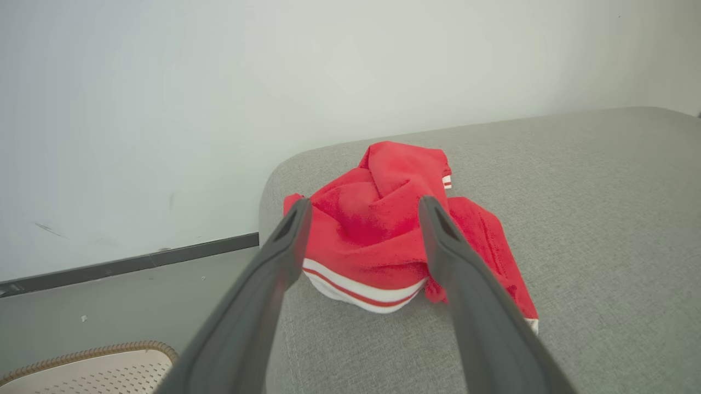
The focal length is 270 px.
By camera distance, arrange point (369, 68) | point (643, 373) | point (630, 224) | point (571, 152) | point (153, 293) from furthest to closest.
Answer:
point (153, 293) → point (369, 68) → point (571, 152) → point (630, 224) → point (643, 373)

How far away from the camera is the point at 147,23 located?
0.39 m

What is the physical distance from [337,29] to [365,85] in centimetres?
11.3

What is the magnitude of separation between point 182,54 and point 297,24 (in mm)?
191

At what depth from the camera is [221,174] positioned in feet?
1.93

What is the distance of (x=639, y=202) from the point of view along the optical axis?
1.006ft

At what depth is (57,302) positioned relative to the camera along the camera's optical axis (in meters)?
0.59

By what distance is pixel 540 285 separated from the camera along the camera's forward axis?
8.80 inches

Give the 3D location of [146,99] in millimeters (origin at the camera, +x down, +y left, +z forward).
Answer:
(-164, 357, 453)

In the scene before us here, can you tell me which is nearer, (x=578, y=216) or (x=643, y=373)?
(x=643, y=373)

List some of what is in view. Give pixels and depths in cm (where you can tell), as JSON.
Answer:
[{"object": "garment", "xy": [377, 235]}, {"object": "seat", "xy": [602, 219], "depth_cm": 28.5}]

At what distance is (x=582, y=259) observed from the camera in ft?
0.80

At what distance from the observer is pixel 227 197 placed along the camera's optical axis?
63.1 centimetres

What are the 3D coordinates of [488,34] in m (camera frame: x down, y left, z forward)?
(-0.308, -0.261, 0.514)

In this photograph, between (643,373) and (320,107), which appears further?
(320,107)

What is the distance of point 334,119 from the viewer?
0.57 meters

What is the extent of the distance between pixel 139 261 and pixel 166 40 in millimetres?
532

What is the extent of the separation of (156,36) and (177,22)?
0.132ft
